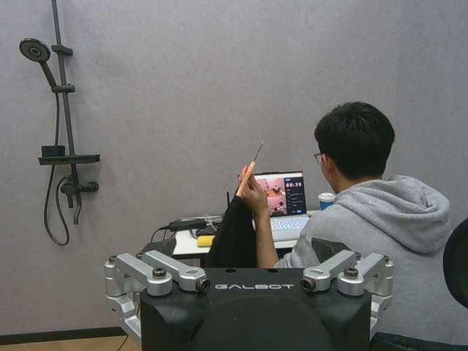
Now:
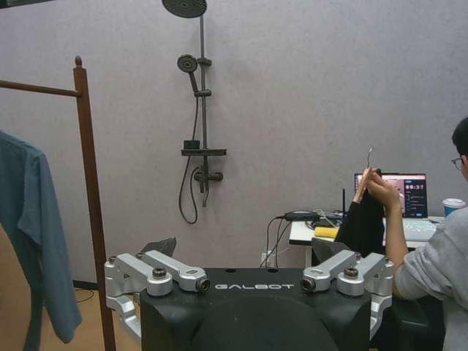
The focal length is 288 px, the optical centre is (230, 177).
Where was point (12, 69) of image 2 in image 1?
out of view
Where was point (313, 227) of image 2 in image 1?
[197, 237]
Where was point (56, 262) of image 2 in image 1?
out of view
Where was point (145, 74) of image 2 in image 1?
out of view
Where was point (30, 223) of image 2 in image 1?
out of view
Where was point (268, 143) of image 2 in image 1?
[148, 146]
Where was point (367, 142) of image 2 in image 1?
[250, 142]
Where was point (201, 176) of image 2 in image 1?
[69, 188]
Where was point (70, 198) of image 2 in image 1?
out of view
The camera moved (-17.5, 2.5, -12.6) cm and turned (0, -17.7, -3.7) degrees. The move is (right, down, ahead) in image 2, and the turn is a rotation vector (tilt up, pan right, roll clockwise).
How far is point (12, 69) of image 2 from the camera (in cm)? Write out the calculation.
In image 1: out of view, so can't triangulate
Estimated depth ≈ 222.4 cm
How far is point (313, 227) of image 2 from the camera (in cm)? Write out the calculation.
In image 1: (197, 237)
Lens distortion: small
Without the rotation = (197, 237) rotated by (0, 17.7, 3.7) degrees = (283, 238)
Shift in x = 283 - 313 = -30 px
Pixels from centre = 283 - 230 = 53 px
Depth = (focal length * move right - pixels from centre * move ahead) / shift = (288 * (-17.5) - 53 * (-12.6)) / (-30) = (-5040 - (-667.8)) / (-30) = -4372.2 / (-30) = 145.7 cm
